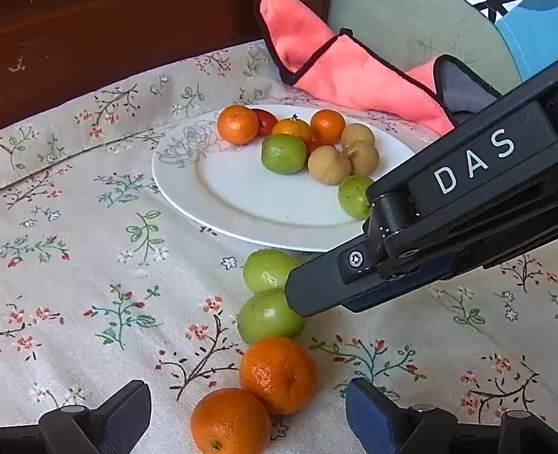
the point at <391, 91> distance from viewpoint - 42.9 cm
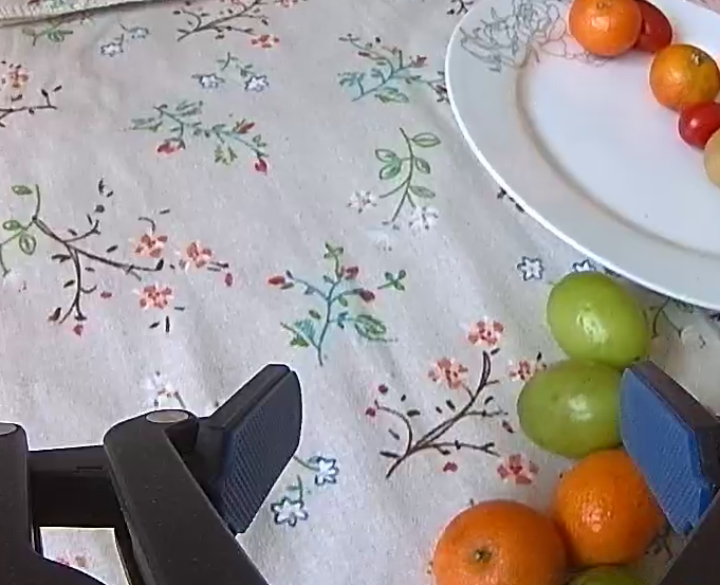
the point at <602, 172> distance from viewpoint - 28.3 cm
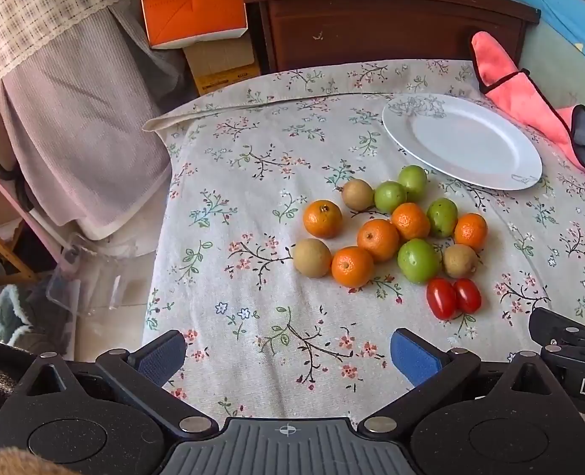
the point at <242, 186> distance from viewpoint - 30.5 cm
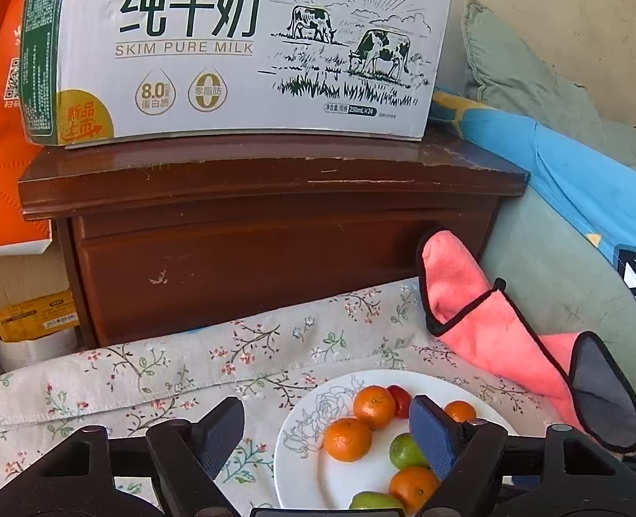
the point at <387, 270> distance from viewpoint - 39.5 cm
